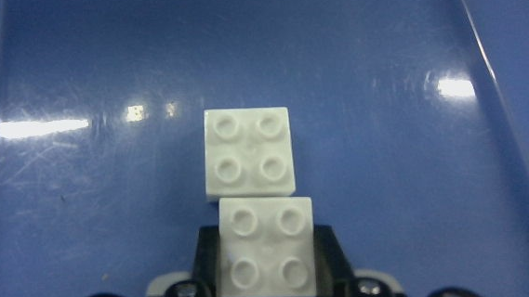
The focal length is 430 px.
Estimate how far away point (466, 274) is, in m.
0.16
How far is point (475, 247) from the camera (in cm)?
16.7
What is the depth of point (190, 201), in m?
0.17
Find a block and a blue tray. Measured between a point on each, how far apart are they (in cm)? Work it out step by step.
Block: pixel (265, 232), depth ≈ 14.6 cm
Blue tray: pixel (112, 6), depth ≈ 19.9 cm
Gap across the image ≈ 11.0 cm
Depth gap = 19.9 − 14.6 = 5.3 cm
Total distance = √(gap across the image² + depth gap²) = √(11.0² + 5.3²) = 12.2 cm
